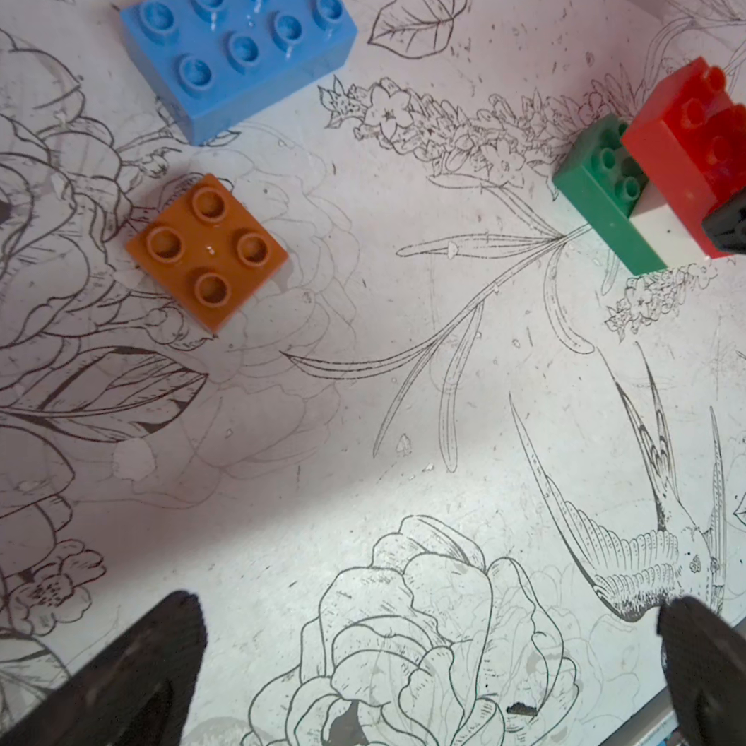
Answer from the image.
Euclidean distance to the blue brick at (237, 33) from fingertips: 15.7 centimetres
